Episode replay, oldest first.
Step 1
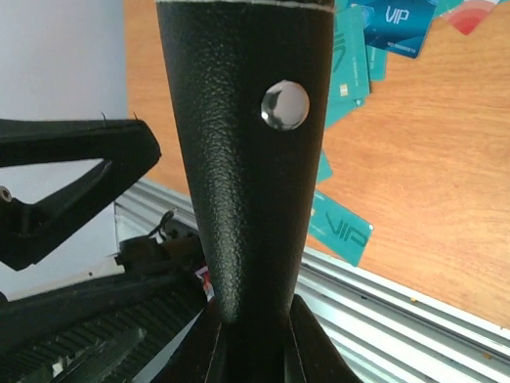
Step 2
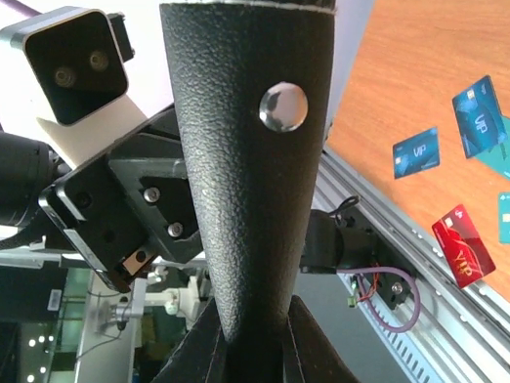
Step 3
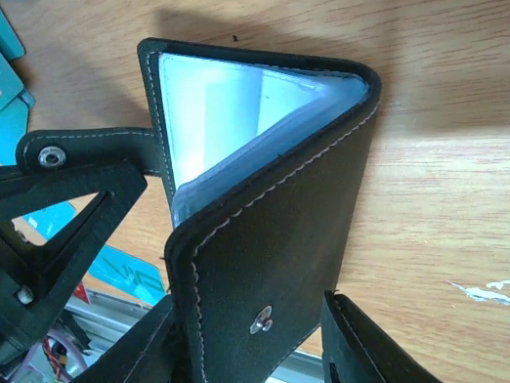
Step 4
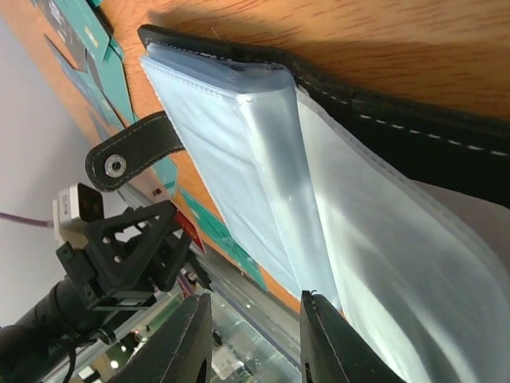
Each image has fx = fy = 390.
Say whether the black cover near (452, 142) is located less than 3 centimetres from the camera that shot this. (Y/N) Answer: N
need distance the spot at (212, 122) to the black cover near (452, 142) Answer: 6.2 centimetres
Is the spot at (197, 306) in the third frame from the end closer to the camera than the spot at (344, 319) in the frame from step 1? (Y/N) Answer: N
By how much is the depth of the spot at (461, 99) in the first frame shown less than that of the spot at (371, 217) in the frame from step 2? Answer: 30.5 centimetres
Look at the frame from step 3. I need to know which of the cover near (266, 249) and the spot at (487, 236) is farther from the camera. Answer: The spot at (487, 236)
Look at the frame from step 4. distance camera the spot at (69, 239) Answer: 36.2 centimetres
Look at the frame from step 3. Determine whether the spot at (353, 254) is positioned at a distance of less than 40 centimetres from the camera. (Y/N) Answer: Y
